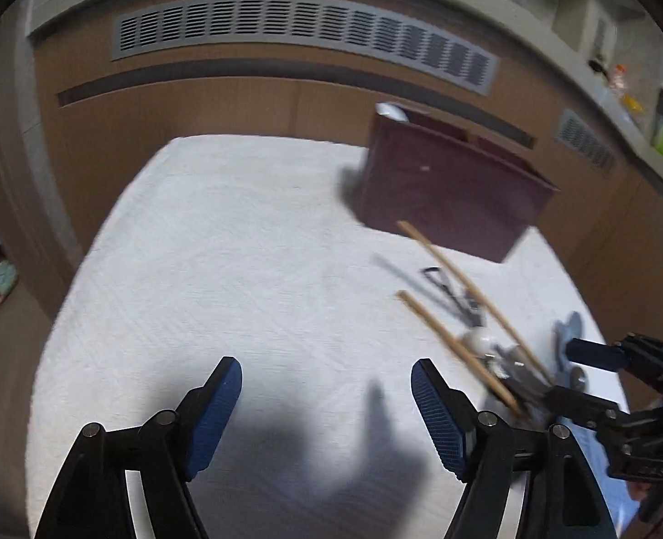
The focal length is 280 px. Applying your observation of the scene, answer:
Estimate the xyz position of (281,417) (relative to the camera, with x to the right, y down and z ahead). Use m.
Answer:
(-0.025, 0.076, 0.128)

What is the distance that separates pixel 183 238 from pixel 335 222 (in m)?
0.132

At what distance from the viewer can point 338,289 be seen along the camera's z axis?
0.196 m

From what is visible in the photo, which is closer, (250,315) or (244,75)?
(250,315)

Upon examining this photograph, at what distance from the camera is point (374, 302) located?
195 mm

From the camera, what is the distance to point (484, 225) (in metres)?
0.240

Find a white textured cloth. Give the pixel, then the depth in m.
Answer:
(232,259), 0.197 m

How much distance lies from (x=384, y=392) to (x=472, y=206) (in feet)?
0.590

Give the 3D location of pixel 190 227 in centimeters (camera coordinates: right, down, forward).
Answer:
(-11.7, -3.6, 21.1)

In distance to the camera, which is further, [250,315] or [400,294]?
[400,294]

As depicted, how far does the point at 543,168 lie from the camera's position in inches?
17.27

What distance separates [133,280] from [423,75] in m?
0.440

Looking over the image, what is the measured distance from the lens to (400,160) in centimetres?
20.8

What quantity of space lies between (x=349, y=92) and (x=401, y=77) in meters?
0.083

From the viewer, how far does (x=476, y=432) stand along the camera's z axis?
64 millimetres

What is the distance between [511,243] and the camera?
0.251m

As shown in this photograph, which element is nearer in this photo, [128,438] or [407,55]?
[128,438]

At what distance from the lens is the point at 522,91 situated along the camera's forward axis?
1.083 feet
